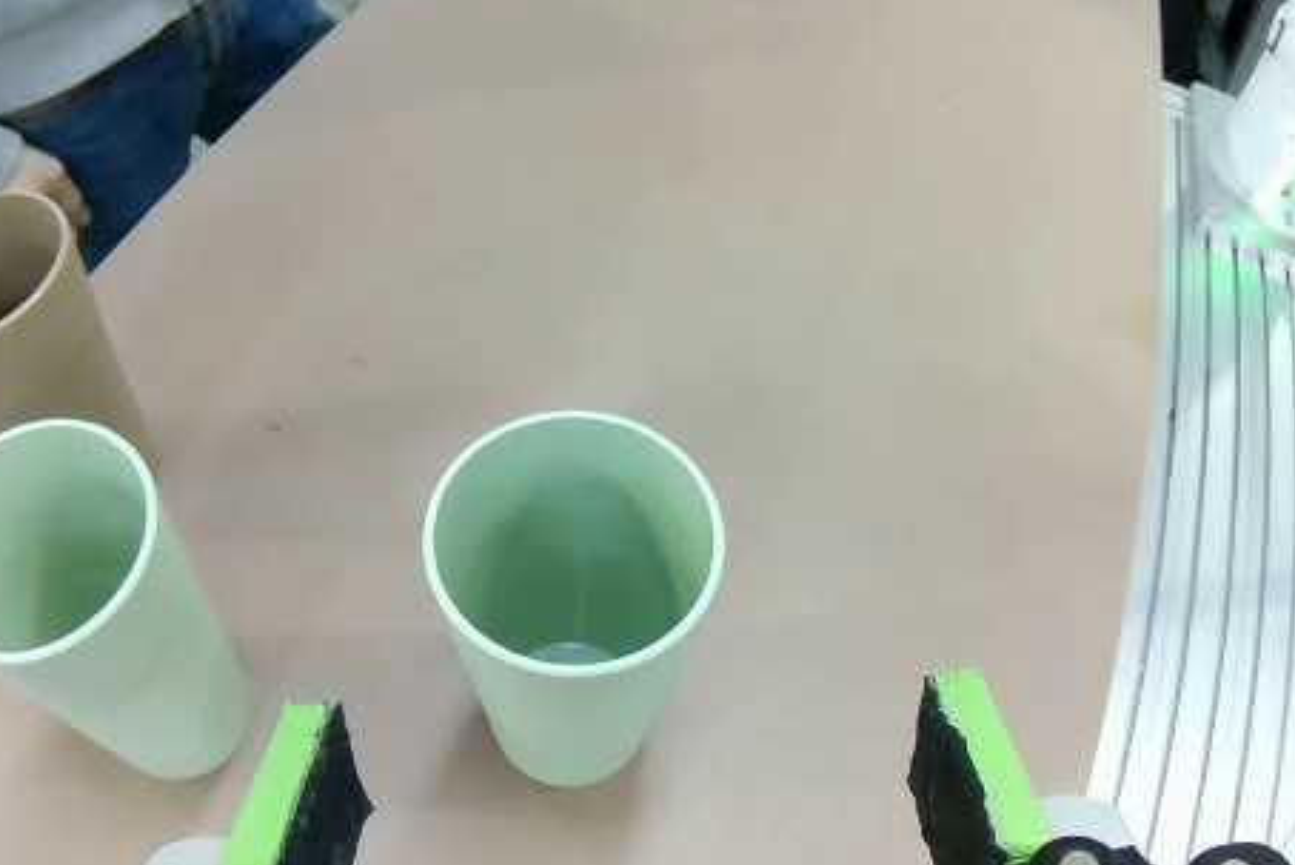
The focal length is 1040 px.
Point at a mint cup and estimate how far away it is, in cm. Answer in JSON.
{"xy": [574, 529], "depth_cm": 36.1}
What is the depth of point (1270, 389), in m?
0.69
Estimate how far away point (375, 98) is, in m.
0.67
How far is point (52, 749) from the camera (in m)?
0.41
